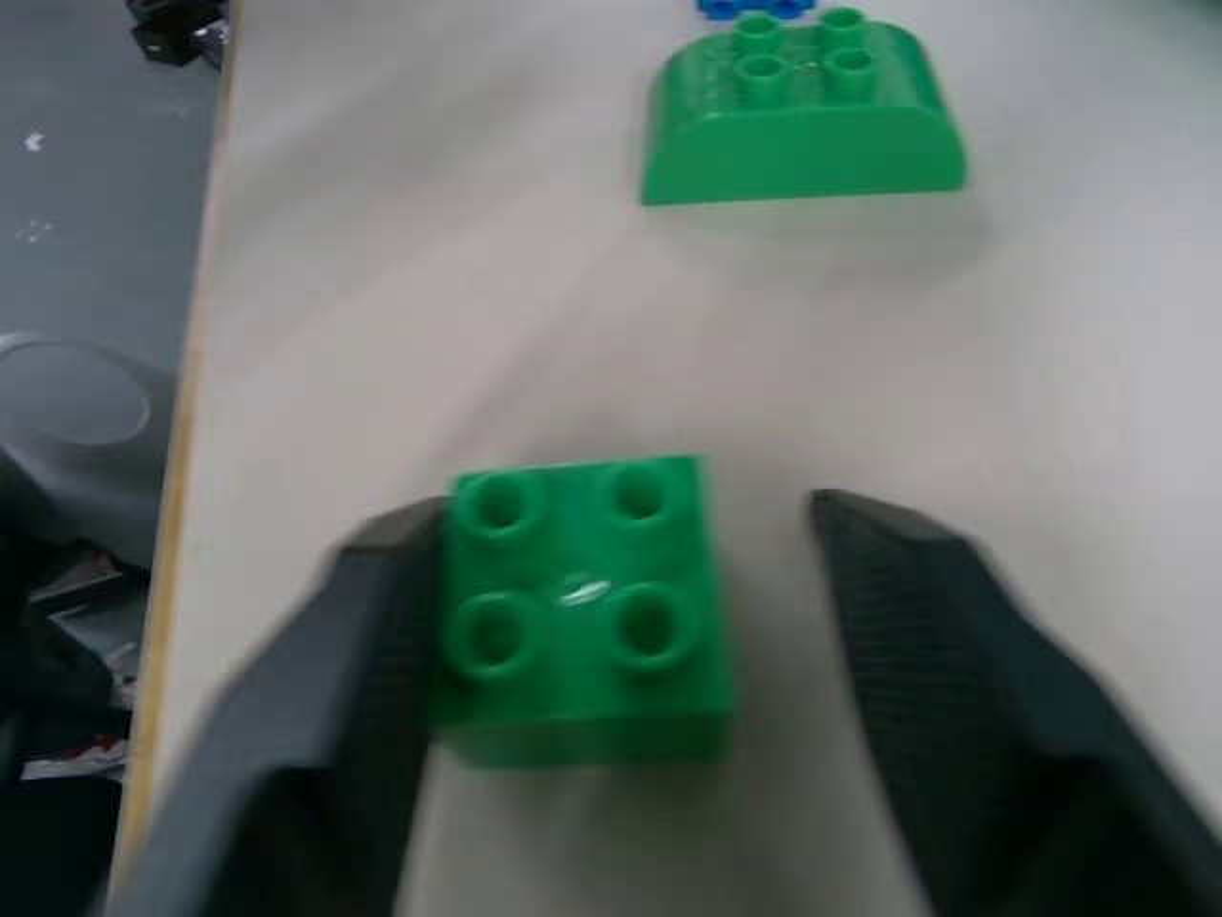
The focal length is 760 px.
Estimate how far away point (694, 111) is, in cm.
13.5
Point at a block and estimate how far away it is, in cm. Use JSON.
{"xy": [583, 640], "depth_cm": 8.3}
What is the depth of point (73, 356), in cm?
30.8
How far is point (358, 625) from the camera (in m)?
0.069
